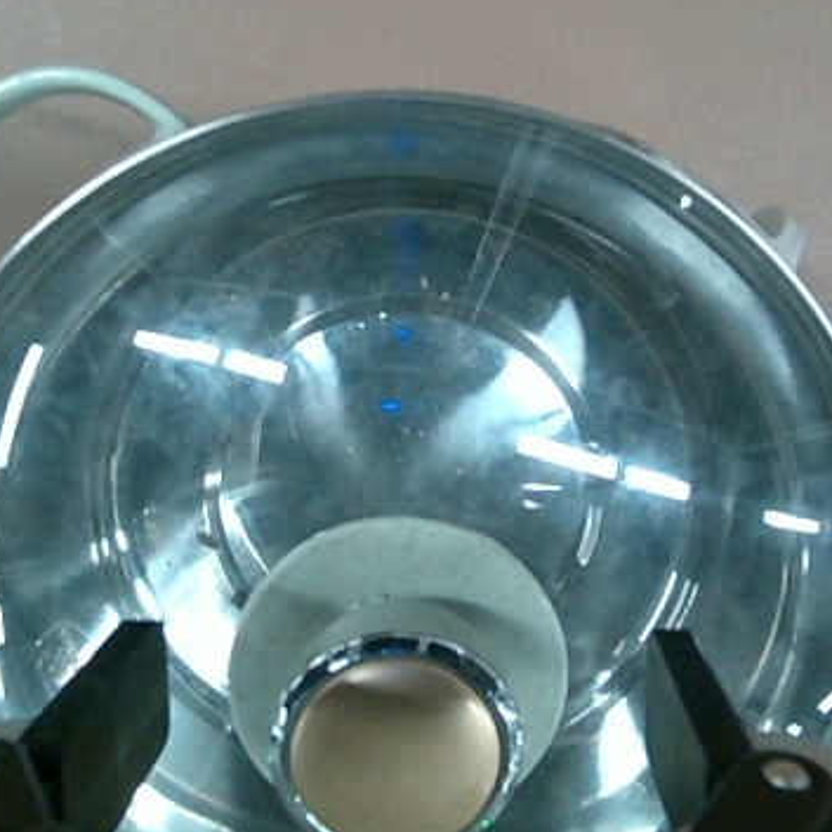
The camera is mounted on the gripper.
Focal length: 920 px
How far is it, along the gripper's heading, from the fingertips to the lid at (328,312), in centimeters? 12.7 cm more.
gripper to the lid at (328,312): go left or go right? Left.
